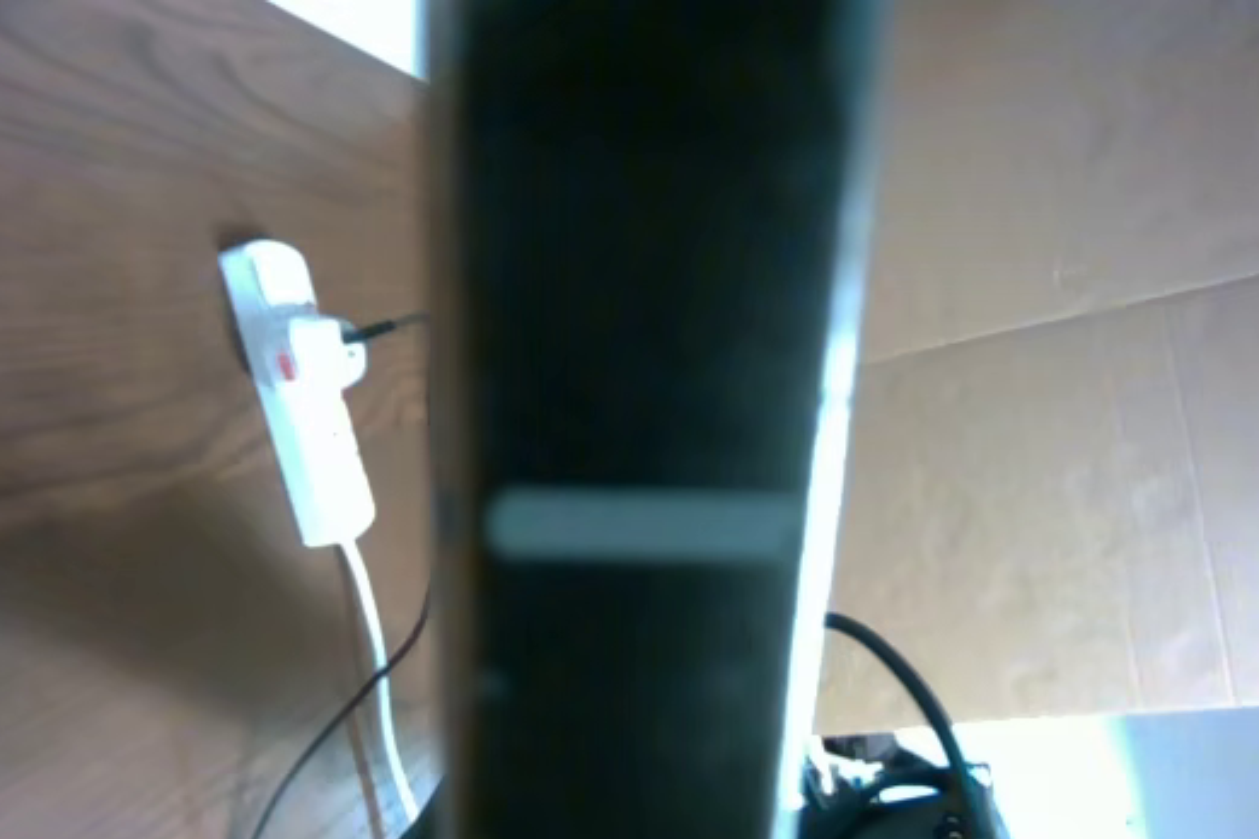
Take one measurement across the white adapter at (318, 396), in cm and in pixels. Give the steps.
Actual size ≈ 21.0 cm
Edge pixels: (270, 240), (361, 534)
Size in pixels = √((361 − 270)² + (534 − 240)²) = 308 px
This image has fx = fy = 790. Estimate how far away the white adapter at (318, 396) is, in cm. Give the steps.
Depth = focal length × actual size / size in pixels = 790 × 21.0 / 308 = 53.9 cm
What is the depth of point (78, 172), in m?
0.430
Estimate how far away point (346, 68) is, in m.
0.725
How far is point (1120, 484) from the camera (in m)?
0.765
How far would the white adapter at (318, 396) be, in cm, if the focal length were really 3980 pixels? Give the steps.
Depth = focal length × actual size / size in pixels = 3980 × 21.0 / 308 = 271.4 cm
